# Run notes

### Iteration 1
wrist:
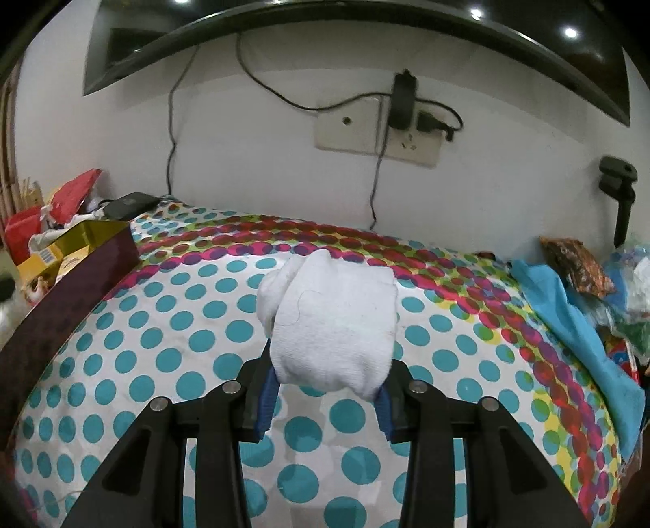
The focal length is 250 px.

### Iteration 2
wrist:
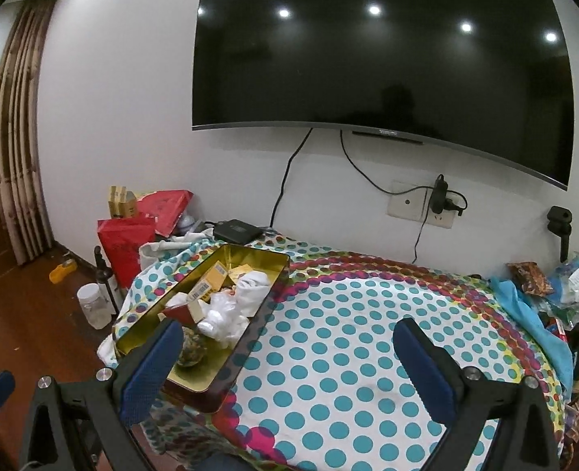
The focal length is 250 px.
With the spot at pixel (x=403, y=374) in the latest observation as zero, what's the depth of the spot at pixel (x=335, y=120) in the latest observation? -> approx. 6 in
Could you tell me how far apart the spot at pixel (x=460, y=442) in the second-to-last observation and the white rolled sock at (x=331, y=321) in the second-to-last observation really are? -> approx. 5 in
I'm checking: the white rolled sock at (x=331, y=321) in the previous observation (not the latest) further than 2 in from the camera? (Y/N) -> Y
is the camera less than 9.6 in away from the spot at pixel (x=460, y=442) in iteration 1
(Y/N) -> Y
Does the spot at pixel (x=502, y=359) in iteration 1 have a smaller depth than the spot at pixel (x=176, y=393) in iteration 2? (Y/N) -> Y
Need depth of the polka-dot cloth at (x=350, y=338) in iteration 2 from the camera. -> approx. 15 in
